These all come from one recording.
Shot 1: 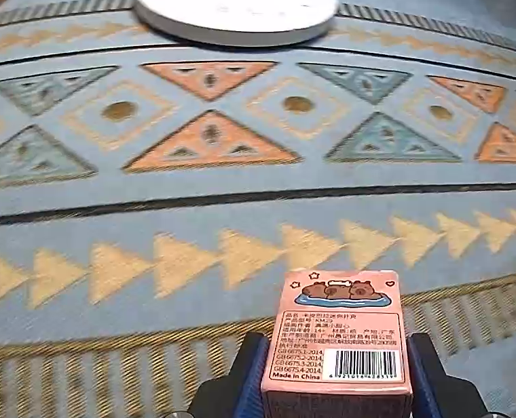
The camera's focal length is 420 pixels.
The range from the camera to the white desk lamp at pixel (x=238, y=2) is 27.2cm.
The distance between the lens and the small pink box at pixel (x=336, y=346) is 10.5cm.
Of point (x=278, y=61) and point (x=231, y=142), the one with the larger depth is point (x=278, y=61).
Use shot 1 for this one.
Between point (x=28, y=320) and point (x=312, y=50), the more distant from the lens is point (x=312, y=50).
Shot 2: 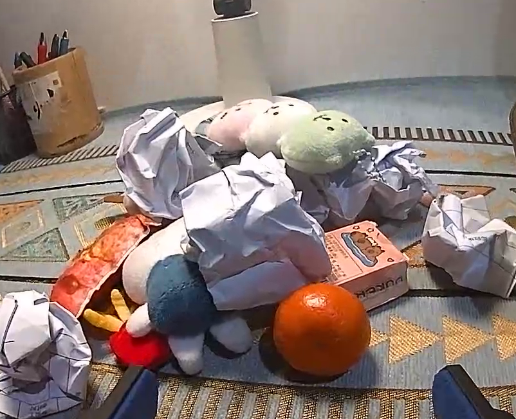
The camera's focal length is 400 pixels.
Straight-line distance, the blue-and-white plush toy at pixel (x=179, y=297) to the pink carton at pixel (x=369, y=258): 9.1cm.
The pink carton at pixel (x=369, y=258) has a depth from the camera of 18.5cm.
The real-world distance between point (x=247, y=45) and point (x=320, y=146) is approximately 19.5cm.
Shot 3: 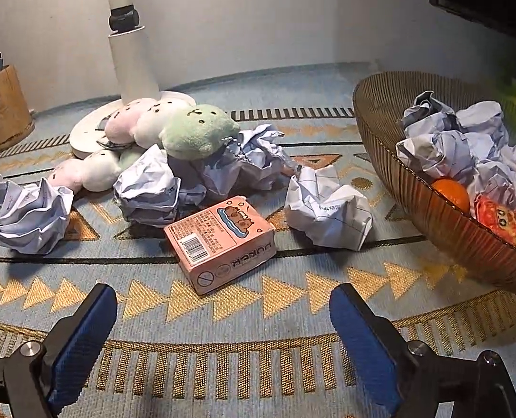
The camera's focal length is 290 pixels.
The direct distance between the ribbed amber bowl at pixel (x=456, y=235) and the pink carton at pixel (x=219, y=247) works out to 12.5cm.
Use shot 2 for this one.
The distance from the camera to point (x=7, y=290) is 24.5cm.
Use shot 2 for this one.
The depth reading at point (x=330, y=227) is 22.9cm.
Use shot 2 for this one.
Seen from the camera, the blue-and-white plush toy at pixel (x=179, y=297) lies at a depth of 16.0cm.
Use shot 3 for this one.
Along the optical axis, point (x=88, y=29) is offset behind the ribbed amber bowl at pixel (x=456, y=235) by 18.3cm.
